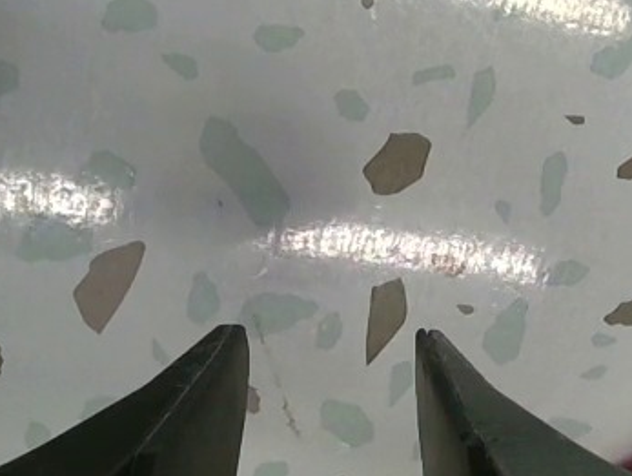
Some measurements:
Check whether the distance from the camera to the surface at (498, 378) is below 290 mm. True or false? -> True.
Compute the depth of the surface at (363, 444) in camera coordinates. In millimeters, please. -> 215
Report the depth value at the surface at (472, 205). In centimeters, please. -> 19
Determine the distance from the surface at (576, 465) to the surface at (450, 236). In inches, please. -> 5
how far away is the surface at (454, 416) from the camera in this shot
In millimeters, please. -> 94
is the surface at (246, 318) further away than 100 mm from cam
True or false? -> True.
